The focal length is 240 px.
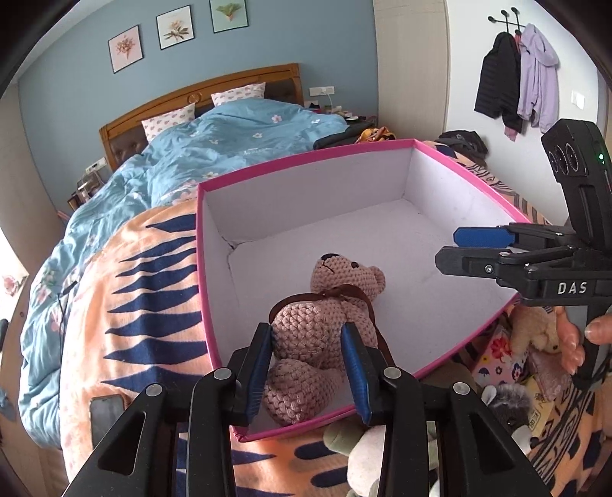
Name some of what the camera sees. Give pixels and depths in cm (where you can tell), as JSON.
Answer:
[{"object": "dark phone", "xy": [105, 413]}, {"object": "pink-rimmed white box", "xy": [306, 160], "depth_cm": 25.0}, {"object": "blue duvet", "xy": [230, 141], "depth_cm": 109.0}, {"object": "pink crocheted teddy bear", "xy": [328, 301]}]

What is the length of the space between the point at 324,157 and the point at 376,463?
0.297 meters

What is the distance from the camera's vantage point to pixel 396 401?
62mm

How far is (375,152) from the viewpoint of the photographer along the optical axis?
276 millimetres

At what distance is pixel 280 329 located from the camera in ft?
0.389

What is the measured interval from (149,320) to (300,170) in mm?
254

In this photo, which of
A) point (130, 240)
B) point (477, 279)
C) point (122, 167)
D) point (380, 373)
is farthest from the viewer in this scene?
point (122, 167)

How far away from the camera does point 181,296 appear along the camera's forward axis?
0.260m

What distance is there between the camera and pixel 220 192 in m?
0.237

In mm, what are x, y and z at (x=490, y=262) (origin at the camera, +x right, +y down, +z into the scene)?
(102, -4, 104)

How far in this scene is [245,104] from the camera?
4.184ft

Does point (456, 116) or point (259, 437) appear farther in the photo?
point (456, 116)

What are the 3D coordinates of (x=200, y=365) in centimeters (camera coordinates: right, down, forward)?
(-10.6, 9.4, 20.2)

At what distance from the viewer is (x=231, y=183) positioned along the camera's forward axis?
234mm

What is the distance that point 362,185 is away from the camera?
310 millimetres

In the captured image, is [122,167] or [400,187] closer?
[400,187]

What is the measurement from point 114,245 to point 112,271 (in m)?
0.114

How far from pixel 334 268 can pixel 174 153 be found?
1131 mm
